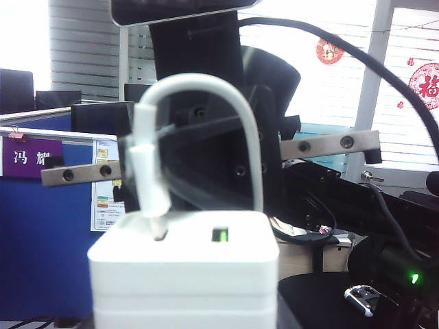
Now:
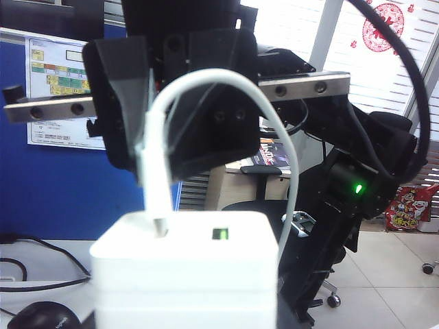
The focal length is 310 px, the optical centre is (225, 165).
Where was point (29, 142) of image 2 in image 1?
[92, 229]
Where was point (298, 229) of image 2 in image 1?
[364, 308]
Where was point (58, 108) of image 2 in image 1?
moved
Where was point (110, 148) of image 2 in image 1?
moved
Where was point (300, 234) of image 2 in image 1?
[367, 313]
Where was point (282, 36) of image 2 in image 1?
[325, 105]
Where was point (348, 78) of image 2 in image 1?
moved
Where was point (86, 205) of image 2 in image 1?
hidden
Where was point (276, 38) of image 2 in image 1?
[318, 107]
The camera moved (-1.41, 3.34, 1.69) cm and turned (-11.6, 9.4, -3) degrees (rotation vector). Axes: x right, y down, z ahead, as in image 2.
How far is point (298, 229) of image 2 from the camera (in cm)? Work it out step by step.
Same point in image 1: (364, 308)
Lens distortion: small
Corrected for the turn = (364, 308) rotated by (11.6, -9.4, 3) degrees = (294, 237)
Disparity in y = 237 - 229 = 8 px, too small to triangulate
Estimated depth ≈ 138.2 cm
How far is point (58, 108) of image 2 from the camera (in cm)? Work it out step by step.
Same point in image 1: it moved, so can't triangulate
Estimated depth ≈ 15.4 cm
